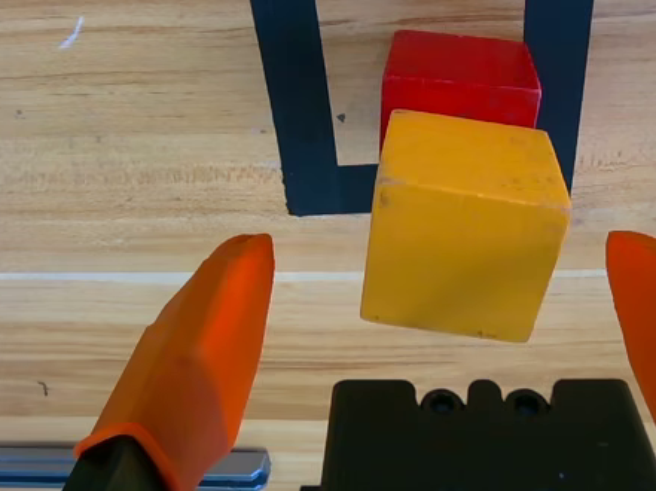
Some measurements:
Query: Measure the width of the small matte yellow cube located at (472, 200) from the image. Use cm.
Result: I'd put it at 3.9 cm.
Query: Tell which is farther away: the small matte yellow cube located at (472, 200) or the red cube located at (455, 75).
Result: The red cube.
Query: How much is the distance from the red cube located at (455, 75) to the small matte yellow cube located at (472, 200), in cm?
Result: ~4.6 cm
